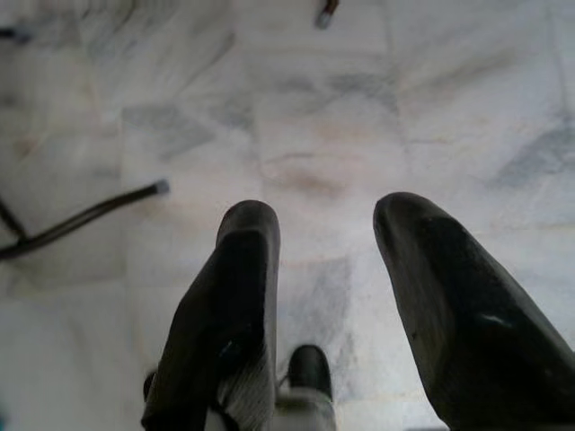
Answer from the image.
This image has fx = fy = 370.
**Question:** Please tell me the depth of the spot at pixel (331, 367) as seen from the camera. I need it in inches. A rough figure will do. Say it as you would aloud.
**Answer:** Twenty-five inches

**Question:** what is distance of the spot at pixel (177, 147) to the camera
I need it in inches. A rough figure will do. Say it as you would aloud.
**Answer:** Twenty-eight inches

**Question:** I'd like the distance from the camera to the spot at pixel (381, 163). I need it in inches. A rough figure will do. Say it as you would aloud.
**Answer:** Twenty-seven inches

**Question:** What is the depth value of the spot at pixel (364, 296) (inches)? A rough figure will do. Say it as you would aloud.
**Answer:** Twenty-five inches

